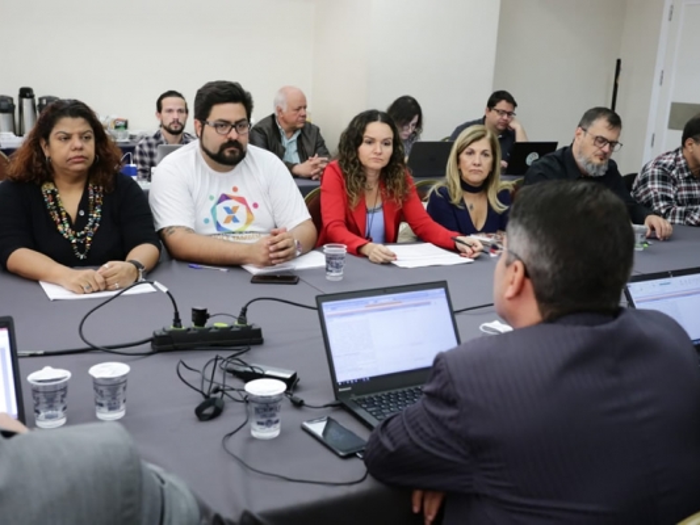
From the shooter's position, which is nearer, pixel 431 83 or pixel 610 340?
pixel 610 340

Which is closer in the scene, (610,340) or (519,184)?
(610,340)

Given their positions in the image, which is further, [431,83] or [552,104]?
[552,104]

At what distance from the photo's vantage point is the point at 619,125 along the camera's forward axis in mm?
3667

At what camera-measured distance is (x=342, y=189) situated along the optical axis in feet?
10.5

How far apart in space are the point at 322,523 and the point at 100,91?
554cm

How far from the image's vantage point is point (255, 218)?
307cm

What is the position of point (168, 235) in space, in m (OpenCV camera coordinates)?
(-0.72, -0.11, 2.77)

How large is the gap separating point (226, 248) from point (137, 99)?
157 inches

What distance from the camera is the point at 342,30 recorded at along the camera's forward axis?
6.32m

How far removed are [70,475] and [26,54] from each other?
5796 millimetres

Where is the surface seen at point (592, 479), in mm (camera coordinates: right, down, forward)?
(385, 345, 1119)

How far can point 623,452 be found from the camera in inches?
44.6

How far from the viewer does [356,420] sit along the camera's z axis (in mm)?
1513

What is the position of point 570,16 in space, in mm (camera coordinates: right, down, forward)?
(2291, -2558, 7327)

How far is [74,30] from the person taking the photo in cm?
581

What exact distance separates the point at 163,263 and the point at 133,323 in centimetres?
73

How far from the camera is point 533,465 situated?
1109 millimetres

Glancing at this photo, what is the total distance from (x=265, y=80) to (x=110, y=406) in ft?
18.3

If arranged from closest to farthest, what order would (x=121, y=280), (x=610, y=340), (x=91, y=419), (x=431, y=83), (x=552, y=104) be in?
1. (x=610, y=340)
2. (x=91, y=419)
3. (x=121, y=280)
4. (x=431, y=83)
5. (x=552, y=104)

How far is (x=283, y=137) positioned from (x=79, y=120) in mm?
3172

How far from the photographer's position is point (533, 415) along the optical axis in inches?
43.7

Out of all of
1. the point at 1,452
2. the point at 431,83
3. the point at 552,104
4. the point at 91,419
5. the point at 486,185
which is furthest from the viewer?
the point at 552,104
